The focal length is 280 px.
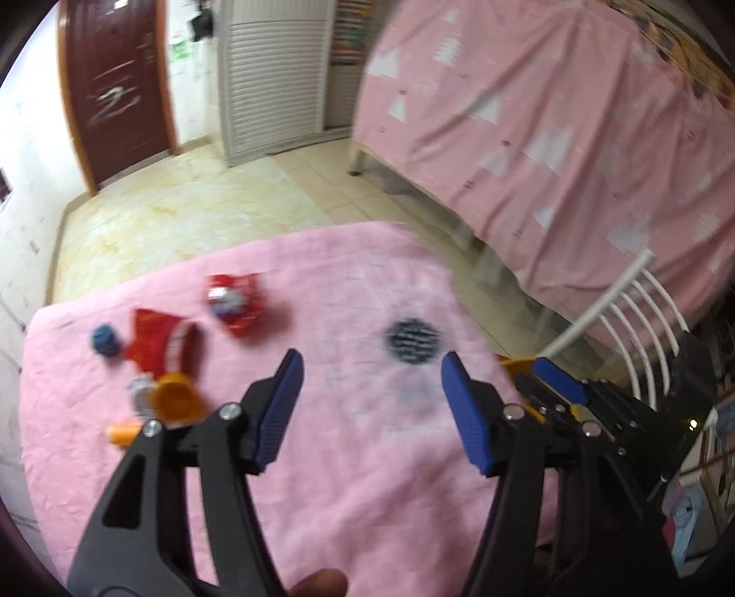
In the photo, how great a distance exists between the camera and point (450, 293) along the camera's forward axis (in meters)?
0.297

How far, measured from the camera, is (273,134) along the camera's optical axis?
1.714m

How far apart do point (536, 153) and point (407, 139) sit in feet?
2.164

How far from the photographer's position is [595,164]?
745mm

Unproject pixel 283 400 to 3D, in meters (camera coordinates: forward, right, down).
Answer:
(0.091, -0.031, 0.038)

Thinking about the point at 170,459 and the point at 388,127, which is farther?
the point at 388,127

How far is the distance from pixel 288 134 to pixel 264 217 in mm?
853

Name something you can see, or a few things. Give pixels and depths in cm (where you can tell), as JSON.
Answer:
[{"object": "orange lid", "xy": [177, 402], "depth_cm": 16.9}, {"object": "blue cap", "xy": [104, 339]}, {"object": "red wrapper", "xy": [235, 301], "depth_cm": 22.4}, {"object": "pink cloth", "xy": [322, 482], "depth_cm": 17.2}]

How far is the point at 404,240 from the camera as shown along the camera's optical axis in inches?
12.91

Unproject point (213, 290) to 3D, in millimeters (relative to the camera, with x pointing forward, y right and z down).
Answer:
(225, -142, 0)

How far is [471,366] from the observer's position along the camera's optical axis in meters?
0.253

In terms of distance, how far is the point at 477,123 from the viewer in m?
1.028

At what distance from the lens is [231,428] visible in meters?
0.067

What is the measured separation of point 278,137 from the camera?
1759 millimetres

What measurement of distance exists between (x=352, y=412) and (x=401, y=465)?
0.192 ft

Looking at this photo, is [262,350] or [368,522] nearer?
[368,522]

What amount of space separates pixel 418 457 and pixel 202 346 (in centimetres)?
20.7

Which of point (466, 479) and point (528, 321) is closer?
point (466, 479)
